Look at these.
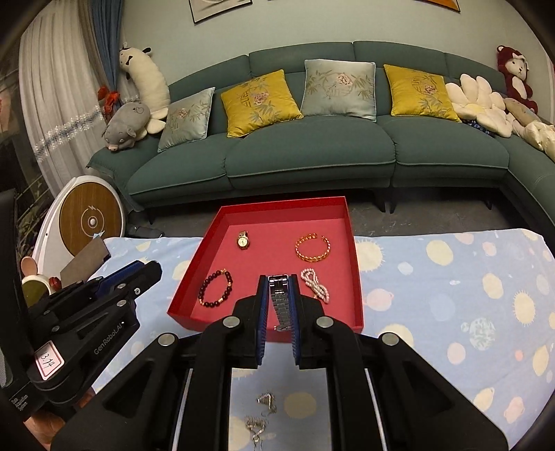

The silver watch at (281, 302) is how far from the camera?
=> The depth is 12.2 centimetres.
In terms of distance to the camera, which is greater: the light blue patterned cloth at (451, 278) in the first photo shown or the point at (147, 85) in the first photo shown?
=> The point at (147, 85) in the first photo shown.
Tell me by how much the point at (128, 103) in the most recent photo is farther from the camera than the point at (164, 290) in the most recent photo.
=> My estimate is 68.9 centimetres.
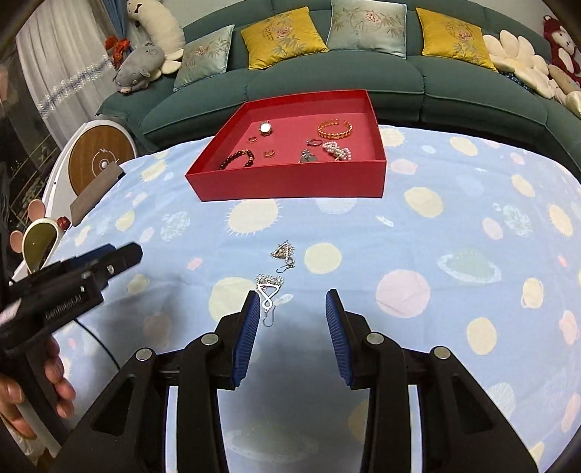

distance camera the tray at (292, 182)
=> About 24.6 centimetres.
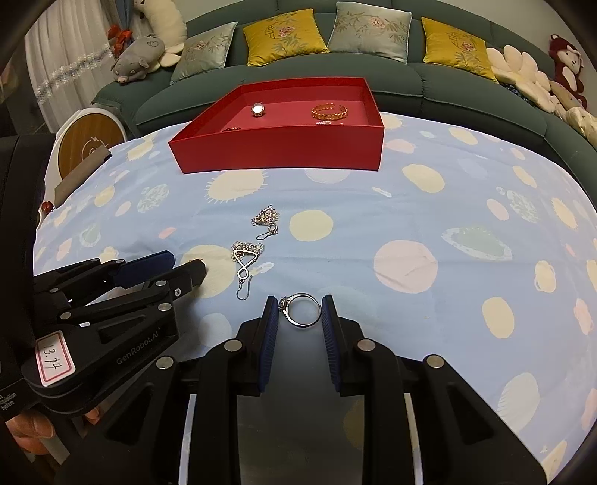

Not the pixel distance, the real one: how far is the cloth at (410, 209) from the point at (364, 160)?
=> Close to 6.9 centimetres.
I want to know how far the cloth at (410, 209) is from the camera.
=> Approximately 18.1 centimetres.
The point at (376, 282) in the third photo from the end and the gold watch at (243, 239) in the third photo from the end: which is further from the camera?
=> The gold watch at (243, 239) in the third photo from the end is farther.
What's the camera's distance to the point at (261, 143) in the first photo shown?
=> Depth: 88.4 centimetres.
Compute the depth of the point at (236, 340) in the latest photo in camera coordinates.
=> It's about 8.0 centimetres away.
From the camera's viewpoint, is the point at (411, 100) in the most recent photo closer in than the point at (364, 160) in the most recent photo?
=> no
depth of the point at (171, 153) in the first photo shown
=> Approximately 108.4 centimetres.
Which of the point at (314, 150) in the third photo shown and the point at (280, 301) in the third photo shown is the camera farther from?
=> The more distant is the point at (314, 150) in the third photo shown.
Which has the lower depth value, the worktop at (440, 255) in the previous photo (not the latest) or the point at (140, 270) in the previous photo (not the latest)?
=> The nearer one is the worktop at (440, 255) in the previous photo (not the latest).
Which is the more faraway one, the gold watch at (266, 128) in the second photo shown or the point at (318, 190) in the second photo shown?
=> The gold watch at (266, 128) in the second photo shown is the more distant one.
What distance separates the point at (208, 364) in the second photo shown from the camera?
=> That's 6.4 centimetres.
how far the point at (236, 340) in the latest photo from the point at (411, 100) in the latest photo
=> Just about 92.2 centimetres.
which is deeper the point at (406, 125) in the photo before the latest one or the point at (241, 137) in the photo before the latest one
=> Probably the point at (406, 125) in the photo before the latest one.
